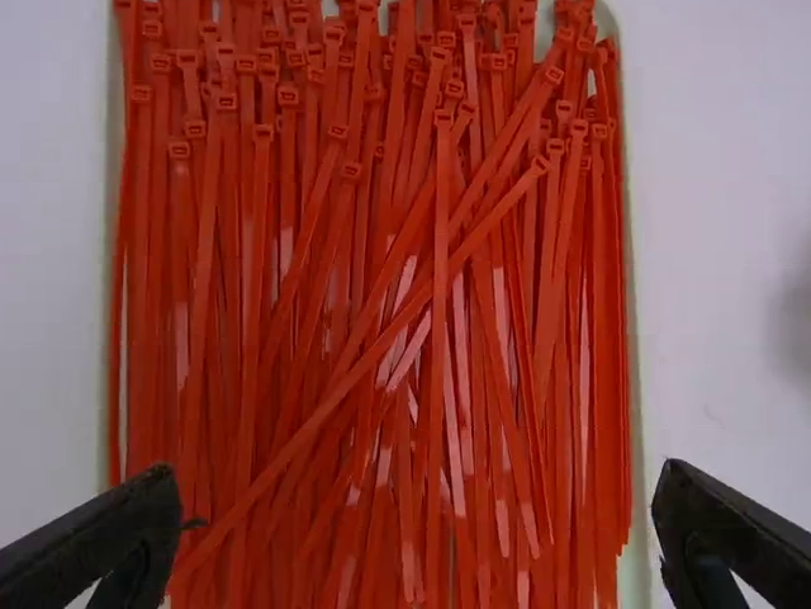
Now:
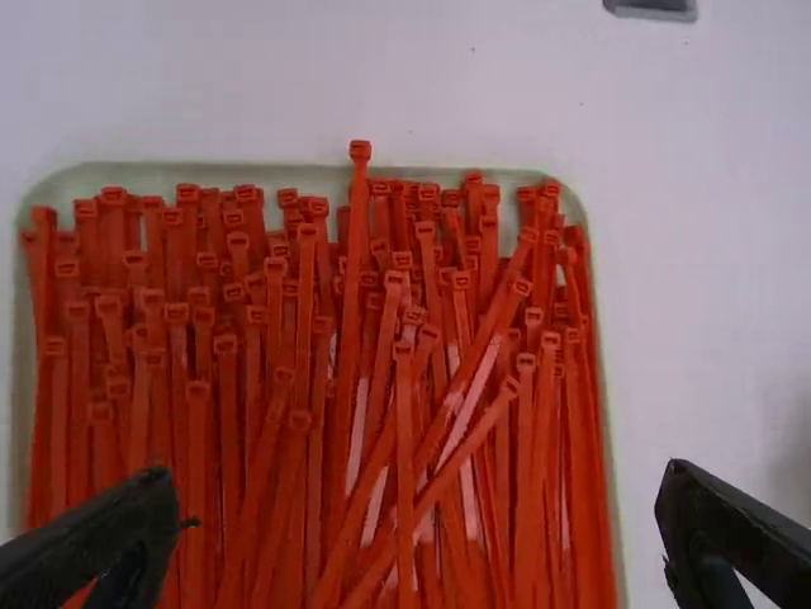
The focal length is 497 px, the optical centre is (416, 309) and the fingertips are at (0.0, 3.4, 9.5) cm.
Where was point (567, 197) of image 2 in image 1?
[601, 11]
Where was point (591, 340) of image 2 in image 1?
[617, 148]
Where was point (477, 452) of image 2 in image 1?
[507, 216]
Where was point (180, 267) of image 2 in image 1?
[247, 40]
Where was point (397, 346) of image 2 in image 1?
[438, 113]
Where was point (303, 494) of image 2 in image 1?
[350, 242]
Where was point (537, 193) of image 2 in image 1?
[573, 4]
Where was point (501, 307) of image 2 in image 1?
[534, 92]
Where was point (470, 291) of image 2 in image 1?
[507, 78]
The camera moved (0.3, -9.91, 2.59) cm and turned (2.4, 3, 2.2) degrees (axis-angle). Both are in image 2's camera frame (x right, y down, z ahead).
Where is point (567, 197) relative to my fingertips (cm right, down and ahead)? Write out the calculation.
In image 1: (601, 11)
Lens distortion: small
Without the rotation = (601, 11) rotated by (-2.4, -3, -2.2) degrees = (557, 37)
Shift in y = 37 - 197 = -160 px
Pixels from centre = 37 - 309 = -272 px
Depth = (focal length · move down - pixels from centre · move ahead) / shift = (497 · (-9.91) - (-272) · 2.59) / (-160) = (-4925.27 - (-704.48)) / (-160) = -4220.79 / (-160) = 26.4 cm
Right of the camera = (x - centre x) · depth / focal length = (567 - 416) · 26.4 / 497 = 8.0 cm
Down from the camera = (y - centre y) · depth / focal length = (197 - 309) · 26.4 / 497 = -5.9 cm
From the fingertips = (right, down, depth) - fingertips = (8.0, -5.9, 26.4) - (0.0, 3.4, 9.5) = (8.0, -9.3, 16.9) cm
Would closing now pinch that exact spot? no
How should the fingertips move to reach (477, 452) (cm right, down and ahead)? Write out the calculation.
In image 1: (507, 216)
Lens distortion: small
Without the rotation = (507, 216) rotated by (-2.4, -3, -2.2) degrees = (477, 235)
Shift in y = 235 - 452 = -217 px
Pixels from centre = 235 - 309 = -74 px
Depth = (focal length · move down - pixels from centre · move ahead) / shift = (497 · (-9.91) - (-74) · 2.59) / (-217) = (-4925.27 - (-191.66)) / (-217) = -4733.61 / (-217) = 21.8 cm
Right of the camera = (x - centre x) · depth / focal length = (477 - 416) · 21.8 / 497 = 2.7 cm
Down from the camera = (y - centre y) · depth / focal length = (452 - 309) · 21.8 / 497 = 6.3 cm
From the fingertips = (right, down, depth) - fingertips = (2.7, 6.3, 21.8) - (0.0, 3.4, 9.5) = (2.7, 2.9, 12.3) cm
Would closing now pinch that exact spot? no
